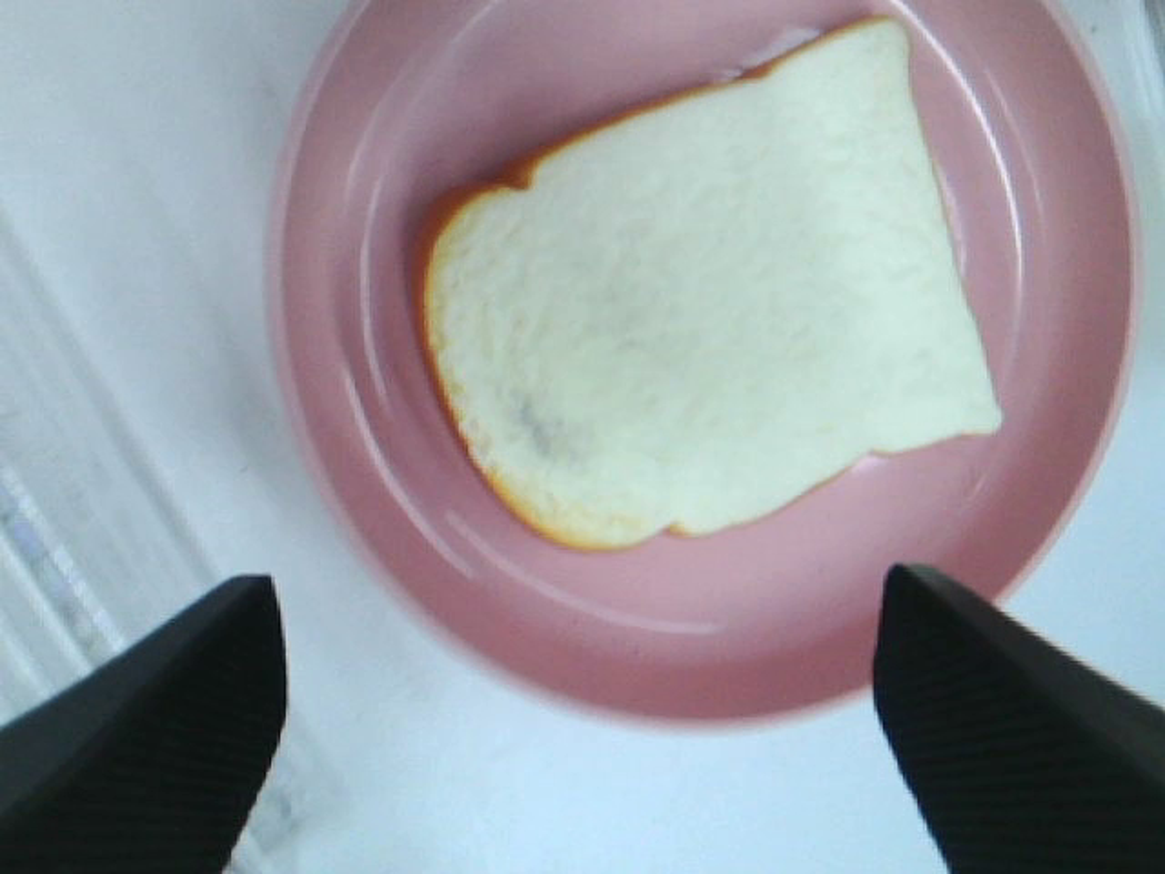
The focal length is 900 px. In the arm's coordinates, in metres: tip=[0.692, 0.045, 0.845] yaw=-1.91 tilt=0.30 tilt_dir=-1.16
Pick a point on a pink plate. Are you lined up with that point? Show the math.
Pink plate: at (750, 619)
Spot straight below the gripper: (489, 477)
Gap right in the image ≈ 0.072 m
Gap up in the image ≈ -0.046 m
Image right, in the arm's axes = (cos(yaw), sin(yaw)) = (cos(-1.91), sin(-1.91)) = (-0.333, -0.943)
Image up, in the arm's axes = (-sin(yaw), cos(yaw)) = (0.943, -0.333)
Move = gap right × image right + gap up × image up = 0.072 × (-0.333, -0.943) + (-0.046) × (0.943, -0.333) = (-0.067, -0.053) m
Target = tip + move = (0.692, 0.045) + (-0.067, -0.053) = (0.625, -0.008) m
Length of the move = √((-0.067)² + (-0.053)²) = 0.085 m
Lined up (within 0.02 m)? 0.085 ≥ 0.02, so no
